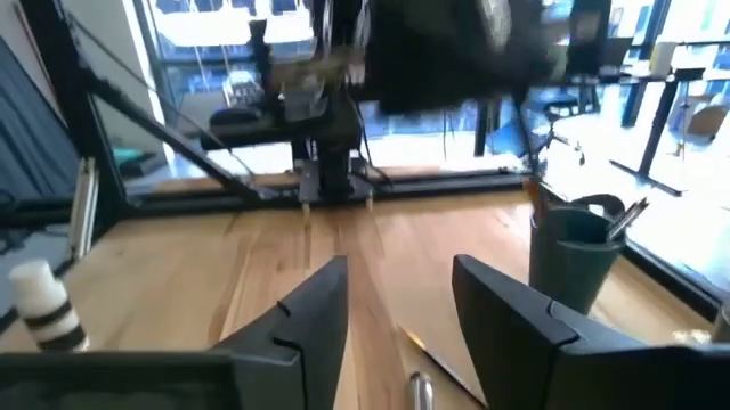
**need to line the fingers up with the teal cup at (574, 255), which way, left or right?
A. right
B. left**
A

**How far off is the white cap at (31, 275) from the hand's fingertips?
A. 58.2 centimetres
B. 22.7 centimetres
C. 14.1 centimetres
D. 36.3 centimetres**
D

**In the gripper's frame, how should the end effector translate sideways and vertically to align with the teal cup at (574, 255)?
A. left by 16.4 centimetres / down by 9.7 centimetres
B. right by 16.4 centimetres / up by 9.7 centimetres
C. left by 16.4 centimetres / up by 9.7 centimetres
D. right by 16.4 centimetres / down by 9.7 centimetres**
D

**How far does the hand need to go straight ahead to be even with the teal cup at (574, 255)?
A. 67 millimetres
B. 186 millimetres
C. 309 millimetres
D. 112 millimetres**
B

